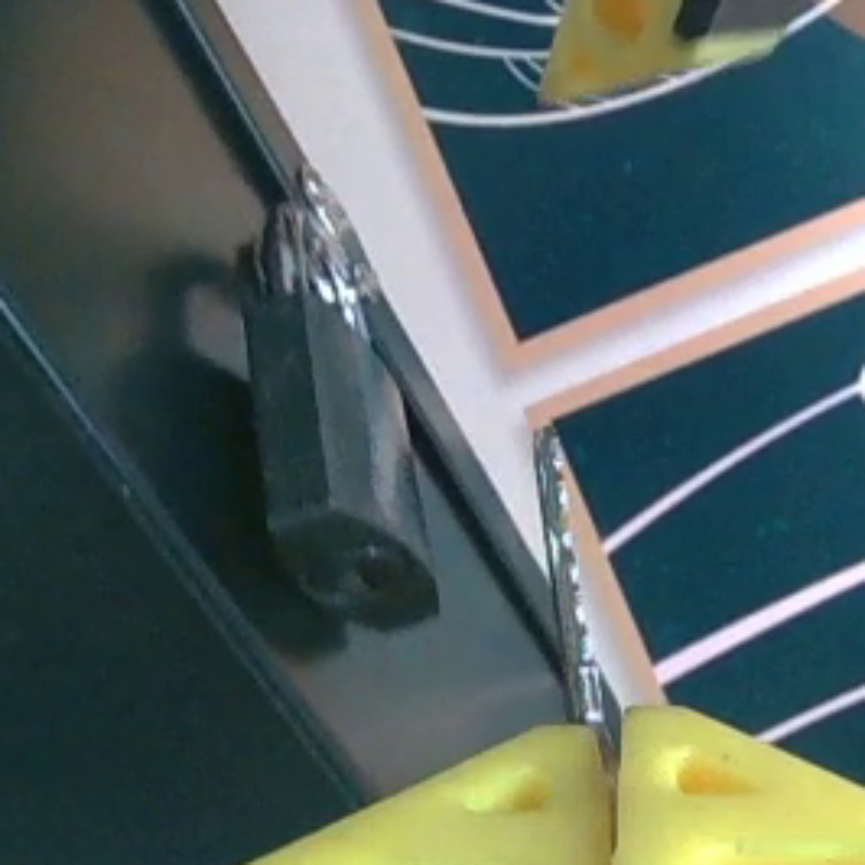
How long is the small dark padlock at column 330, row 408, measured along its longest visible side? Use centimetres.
5.1 cm.
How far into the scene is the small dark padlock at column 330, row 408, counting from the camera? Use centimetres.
13.5 cm.
